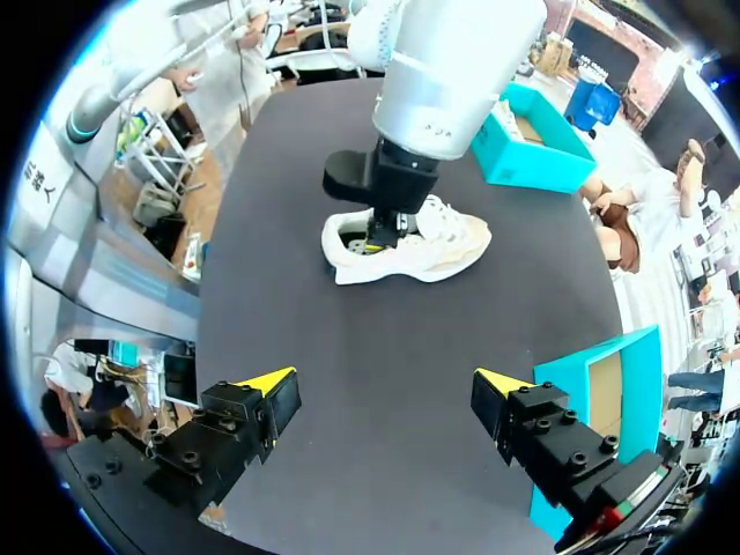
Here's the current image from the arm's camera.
> Can you tell how far the spot at pixel (342, 346) is from the camera?
15.1 inches
> Seen from the camera, which is farther off, the spot at pixel (581, 313) or the spot at pixel (357, 481)?
The spot at pixel (581, 313)
> What's the distance to the spot at pixel (378, 396) from the camera position?
14.1 inches
> Please report the distance between the lens and the spot at pixel (334, 380).
14.3 inches
> How far is the spot at pixel (334, 380) to the spot at pixel (326, 253)?
7.9 inches
> When you look at this picture and think about how far things are from the camera, which would you say is nearer, the spot at pixel (326, 253) or the spot at pixel (300, 217)?
The spot at pixel (326, 253)
